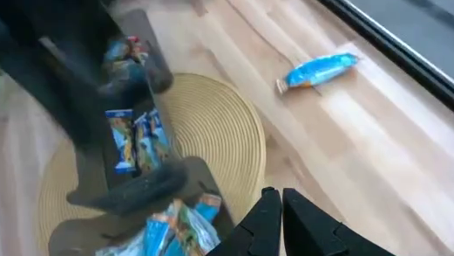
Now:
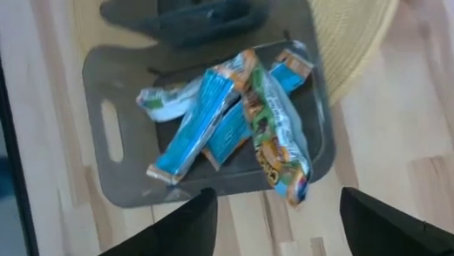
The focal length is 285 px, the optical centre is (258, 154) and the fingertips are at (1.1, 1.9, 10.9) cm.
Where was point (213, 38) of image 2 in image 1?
[151, 199]
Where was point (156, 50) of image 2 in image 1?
[107, 219]
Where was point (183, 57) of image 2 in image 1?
[129, 219]
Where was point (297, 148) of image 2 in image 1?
[214, 246]
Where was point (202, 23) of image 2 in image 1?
[142, 190]
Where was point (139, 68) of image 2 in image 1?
[94, 235]
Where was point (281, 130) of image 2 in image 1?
[202, 239]
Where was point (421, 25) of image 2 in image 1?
[284, 159]
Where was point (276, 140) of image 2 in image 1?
[199, 245]
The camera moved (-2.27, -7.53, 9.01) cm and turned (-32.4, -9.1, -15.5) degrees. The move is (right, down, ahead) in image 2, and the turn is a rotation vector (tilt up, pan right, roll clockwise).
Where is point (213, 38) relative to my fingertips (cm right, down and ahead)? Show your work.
Same point in image 1: (151, 199)
Lens distortion: small
Corrected for the turn = (151, 199) rotated by (32.4, 9.1, 15.5) degrees = (207, 7)
Shift in y = 7 − 38 = -31 px
Pixels from centre = 7 − 154 = -147 px
Depth = (focal length × move down − pixels from centre × move ahead) ÷ shift = (285 × (-7.53) − (-147) × 9.01) ÷ (-31) = (-2146.05 − (-1324.47)) ÷ (-31) = -821.58 ÷ (-31) = 26.5 cm
Right of the camera = (x − centre x) × depth ÷ focal length = (213 − 258) × 26.5 ÷ 285 = -4.2 cm
Down from the camera = (y − centre y) × depth ÷ focal length = (38 − 154) × 26.5 ÷ 285 = -10.8 cm
From the fingertips = (right, down, depth) − fingertips = (-4.2, -10.8, 26.5) − (1.1, 1.9, 10.9) = (-5.3, -12.7, 15.6) cm
Is that point where the fingertips would close? no
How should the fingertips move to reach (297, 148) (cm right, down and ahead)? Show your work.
Same point in image 1: (214, 246)
Lens distortion: small
Corrected for the turn = (214, 246) rotated by (32.4, 9.1, 15.5) degrees = (260, 73)
Shift in y = 73 − 148 = -75 px
Pixels from centre = 73 − 154 = -81 px
Depth = (focal length × move down − pixels from centre × move ahead) ÷ shift = (285 × (-7.53) − (-81) × 9.01) ÷ (-75) = (-2146.05 − (-729.81)) ÷ (-75) = -1416.24 ÷ (-75) = 18.9 cm
Right of the camera = (x − centre x) × depth ÷ focal length = (297 − 258) × 18.9 ÷ 285 = 2.6 cm
Down from the camera = (y − centre y) × depth ÷ focal length = (148 − 154) × 18.9 ÷ 285 = -0.4 cm
From the fingertips = (right, down, depth) − fingertips = (2.6, -0.4, 18.9) − (1.1, 1.9, 10.9) = (1.5, -2.3, 8.0) cm
Is that point where the fingertips would close? no
